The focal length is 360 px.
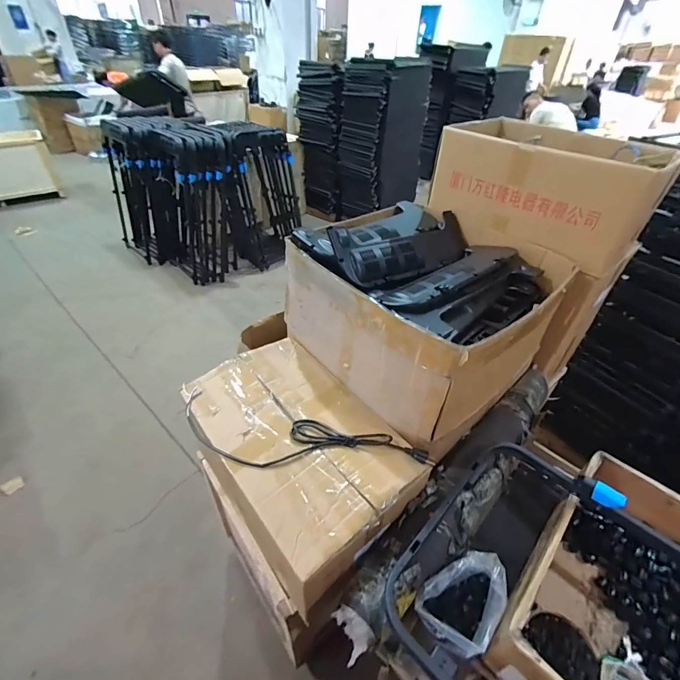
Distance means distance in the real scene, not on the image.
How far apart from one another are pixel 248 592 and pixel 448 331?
4.064 feet

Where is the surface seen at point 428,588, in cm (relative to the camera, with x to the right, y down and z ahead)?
(17.0, 47.8, 69.6)

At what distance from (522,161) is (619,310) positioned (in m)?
0.92

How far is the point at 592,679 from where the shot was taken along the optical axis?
0.65 meters

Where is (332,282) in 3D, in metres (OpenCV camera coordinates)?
(-0.017, -0.127, 0.804)

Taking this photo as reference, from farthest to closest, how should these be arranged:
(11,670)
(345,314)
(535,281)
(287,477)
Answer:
(11,670) > (535,281) > (345,314) > (287,477)

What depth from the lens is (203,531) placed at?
1.55m

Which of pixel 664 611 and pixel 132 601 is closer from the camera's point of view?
pixel 664 611

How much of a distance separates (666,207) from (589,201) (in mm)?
652

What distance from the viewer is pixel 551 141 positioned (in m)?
1.18

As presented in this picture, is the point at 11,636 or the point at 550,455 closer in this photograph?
the point at 550,455

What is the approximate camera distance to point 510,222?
101.1cm

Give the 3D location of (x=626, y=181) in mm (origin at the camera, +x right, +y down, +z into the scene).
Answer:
(635, -351, 802)

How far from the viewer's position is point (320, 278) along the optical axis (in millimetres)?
834

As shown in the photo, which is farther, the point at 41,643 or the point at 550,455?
the point at 41,643

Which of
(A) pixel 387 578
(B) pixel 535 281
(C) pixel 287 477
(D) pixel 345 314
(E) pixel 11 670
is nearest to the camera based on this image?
(A) pixel 387 578

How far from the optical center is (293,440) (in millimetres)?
793

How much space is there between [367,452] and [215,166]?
246.1 centimetres

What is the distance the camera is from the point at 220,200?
2.66 meters

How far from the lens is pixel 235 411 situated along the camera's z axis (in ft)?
2.80

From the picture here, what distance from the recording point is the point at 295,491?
2.337ft

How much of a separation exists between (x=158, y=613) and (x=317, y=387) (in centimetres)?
114.8

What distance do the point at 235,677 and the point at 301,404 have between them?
99.8 centimetres
